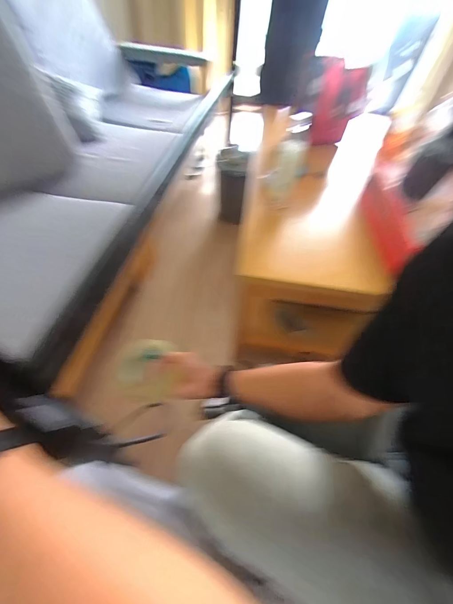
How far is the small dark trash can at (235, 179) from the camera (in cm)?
129.2
